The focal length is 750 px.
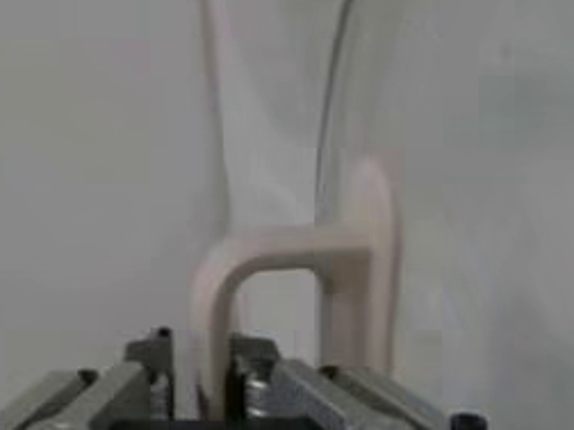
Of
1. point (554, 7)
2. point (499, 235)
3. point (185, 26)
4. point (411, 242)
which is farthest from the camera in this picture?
point (185, 26)

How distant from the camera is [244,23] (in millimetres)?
514

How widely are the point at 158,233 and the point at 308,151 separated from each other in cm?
24.3

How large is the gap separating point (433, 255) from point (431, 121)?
52 mm

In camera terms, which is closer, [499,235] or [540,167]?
[540,167]

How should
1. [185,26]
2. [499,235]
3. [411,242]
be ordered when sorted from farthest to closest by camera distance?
[185,26] → [411,242] → [499,235]

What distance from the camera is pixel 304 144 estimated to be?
17.10 inches

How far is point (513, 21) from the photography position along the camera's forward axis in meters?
0.231

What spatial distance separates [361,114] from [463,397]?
12.5cm

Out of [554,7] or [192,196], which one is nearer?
[554,7]

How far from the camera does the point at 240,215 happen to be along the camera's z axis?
23.84 inches

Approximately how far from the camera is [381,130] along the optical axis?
32.7 centimetres

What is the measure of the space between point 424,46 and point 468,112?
35 mm

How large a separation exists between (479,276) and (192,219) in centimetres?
39.5

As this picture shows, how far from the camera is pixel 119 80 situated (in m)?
0.595

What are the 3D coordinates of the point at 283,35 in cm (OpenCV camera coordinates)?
(-0.3, -10.4, 43.6)

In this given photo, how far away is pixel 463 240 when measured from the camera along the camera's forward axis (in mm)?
280

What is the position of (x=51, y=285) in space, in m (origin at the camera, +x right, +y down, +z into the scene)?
(-0.198, 0.060, 0.611)

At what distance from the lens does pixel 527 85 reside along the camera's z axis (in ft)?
0.759

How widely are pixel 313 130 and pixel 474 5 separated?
0.576 ft

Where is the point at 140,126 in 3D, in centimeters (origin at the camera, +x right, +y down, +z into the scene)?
(-12.2, -7.3, 60.9)

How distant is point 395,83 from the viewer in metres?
0.309
